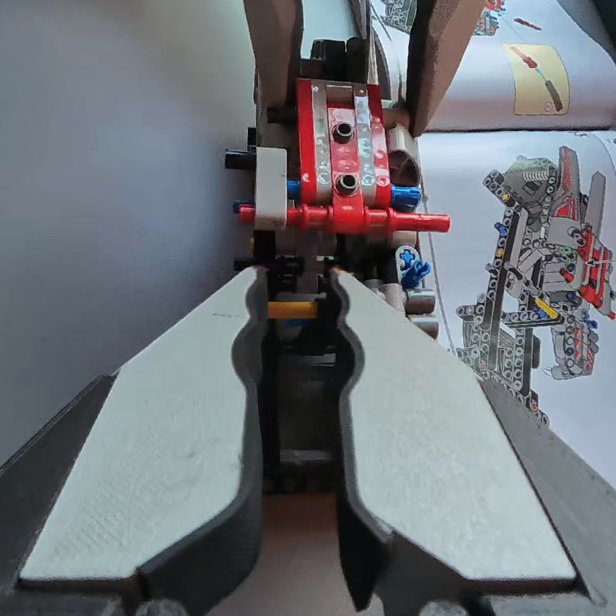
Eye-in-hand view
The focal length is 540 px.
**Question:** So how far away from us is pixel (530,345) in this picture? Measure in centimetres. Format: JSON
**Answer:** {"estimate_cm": 23.4}

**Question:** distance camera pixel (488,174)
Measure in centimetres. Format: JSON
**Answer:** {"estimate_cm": 25.4}

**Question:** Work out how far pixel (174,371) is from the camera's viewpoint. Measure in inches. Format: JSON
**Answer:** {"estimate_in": 3.8}

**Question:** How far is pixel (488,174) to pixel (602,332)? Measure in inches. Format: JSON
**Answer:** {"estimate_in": 3.4}

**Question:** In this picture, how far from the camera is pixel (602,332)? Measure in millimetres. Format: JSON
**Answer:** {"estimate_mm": 243}

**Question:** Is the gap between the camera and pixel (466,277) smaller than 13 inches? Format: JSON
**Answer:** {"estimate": true}

